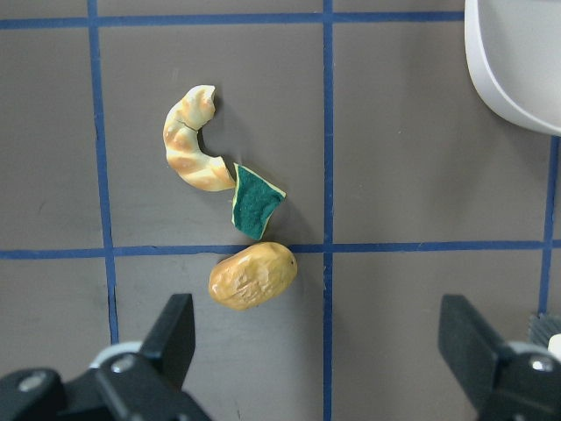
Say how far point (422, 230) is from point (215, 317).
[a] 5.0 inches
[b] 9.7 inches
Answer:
b
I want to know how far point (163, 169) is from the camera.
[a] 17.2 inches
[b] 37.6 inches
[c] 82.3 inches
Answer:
a
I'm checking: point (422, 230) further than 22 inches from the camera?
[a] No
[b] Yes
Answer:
a
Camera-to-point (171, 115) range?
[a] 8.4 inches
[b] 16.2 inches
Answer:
b
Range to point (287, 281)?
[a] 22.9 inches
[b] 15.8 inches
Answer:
b
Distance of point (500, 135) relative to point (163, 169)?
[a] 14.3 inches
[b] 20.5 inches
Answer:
a
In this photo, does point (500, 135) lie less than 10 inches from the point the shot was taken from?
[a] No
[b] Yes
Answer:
a
